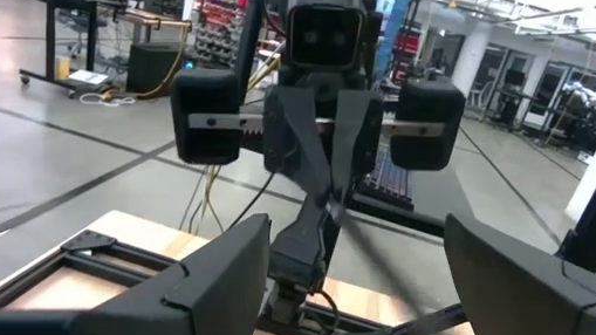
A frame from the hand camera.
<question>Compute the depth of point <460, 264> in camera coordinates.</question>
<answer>about 9.5 cm</answer>
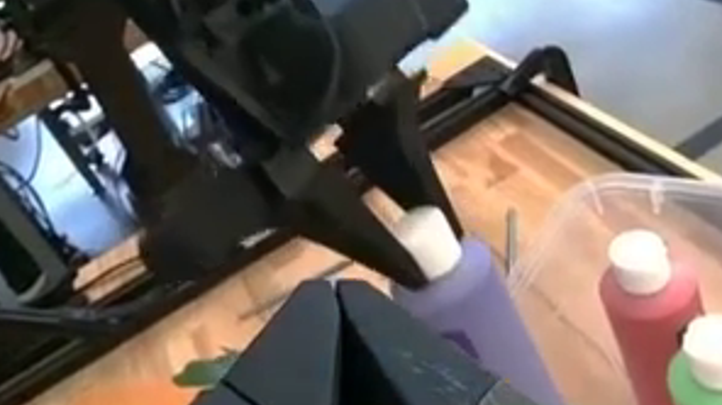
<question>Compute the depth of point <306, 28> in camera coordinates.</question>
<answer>about 29.9 cm</answer>
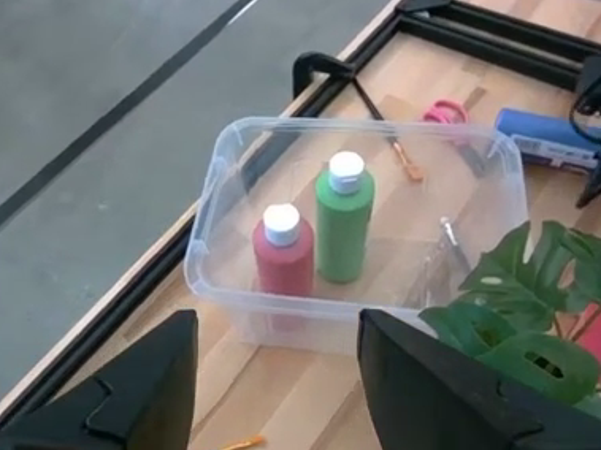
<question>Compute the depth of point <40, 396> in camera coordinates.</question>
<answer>about 47.5 cm</answer>
